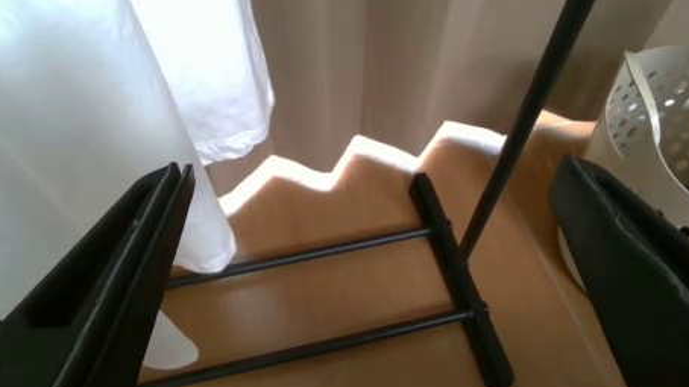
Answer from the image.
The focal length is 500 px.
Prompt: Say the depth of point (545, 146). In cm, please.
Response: 109.2 centimetres.

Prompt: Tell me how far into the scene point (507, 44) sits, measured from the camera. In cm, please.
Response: 87.6 centimetres.

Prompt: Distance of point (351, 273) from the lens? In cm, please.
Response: 87.9 centimetres.

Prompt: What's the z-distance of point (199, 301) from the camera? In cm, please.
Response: 84.0 centimetres.

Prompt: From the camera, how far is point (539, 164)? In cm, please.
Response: 105.9 centimetres.

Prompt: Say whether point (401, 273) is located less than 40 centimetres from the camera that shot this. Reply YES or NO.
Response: NO.

